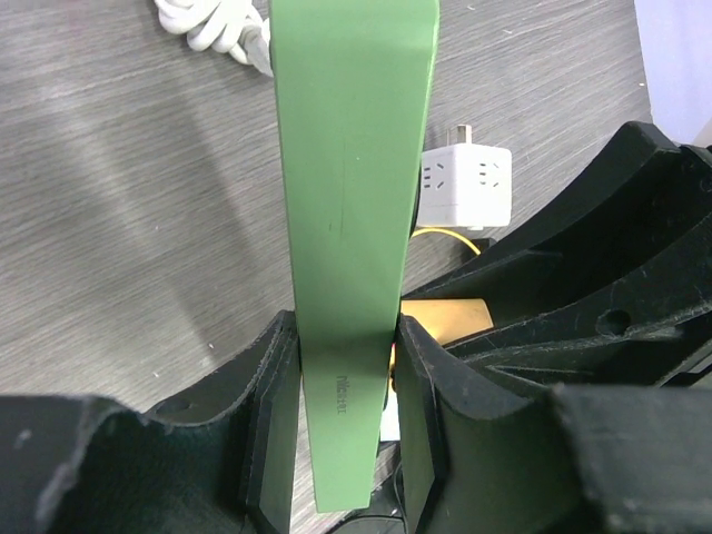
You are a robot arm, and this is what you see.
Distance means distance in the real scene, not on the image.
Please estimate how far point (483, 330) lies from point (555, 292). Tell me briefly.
Straight-line distance, point (483, 330) to point (555, 292): 5.0 centimeters.

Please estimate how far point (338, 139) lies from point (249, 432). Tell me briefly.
Straight-line distance, point (338, 139) to point (249, 432): 5.5 centimeters.

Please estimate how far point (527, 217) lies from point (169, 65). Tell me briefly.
Straight-line distance, point (527, 217) to point (169, 65): 33.5 centimeters.

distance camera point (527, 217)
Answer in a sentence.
Point (527, 217) sits 42.7 centimeters from the camera.

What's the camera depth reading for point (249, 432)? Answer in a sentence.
From the viewpoint of this photo, point (249, 432) is 7.3 centimeters away.

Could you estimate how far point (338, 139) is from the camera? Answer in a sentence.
Along the camera's viewing axis, point (338, 139) is 8.3 centimeters out.

